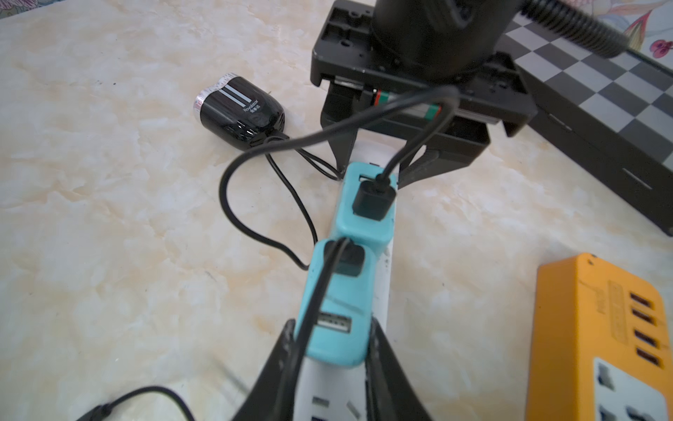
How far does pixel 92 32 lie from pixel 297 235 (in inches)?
13.51

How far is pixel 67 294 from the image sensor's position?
14.7 centimetres

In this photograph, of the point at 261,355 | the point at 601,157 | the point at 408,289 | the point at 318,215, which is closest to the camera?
the point at 261,355

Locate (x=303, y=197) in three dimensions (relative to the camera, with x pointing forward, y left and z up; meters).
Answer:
(0.193, 0.021, 0.004)

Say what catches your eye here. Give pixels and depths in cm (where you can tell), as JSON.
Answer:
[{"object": "electric shaver", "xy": [238, 112], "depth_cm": 19.0}, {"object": "white power strip", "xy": [334, 393]}]

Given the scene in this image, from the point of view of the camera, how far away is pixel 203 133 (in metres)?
0.22

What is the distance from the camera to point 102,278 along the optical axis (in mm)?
153

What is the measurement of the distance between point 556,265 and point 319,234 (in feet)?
0.56

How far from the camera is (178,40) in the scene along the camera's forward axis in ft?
0.92

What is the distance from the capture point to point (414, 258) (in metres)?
0.18

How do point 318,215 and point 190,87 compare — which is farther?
point 190,87

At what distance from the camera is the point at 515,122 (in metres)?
0.10

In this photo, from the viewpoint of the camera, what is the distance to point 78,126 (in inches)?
8.21

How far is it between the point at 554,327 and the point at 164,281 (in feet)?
0.82

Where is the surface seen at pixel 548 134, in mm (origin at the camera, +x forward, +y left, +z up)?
(246, -231, 66)

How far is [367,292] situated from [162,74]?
0.971ft

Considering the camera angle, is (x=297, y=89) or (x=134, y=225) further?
(x=297, y=89)

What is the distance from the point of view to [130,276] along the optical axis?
0.15m
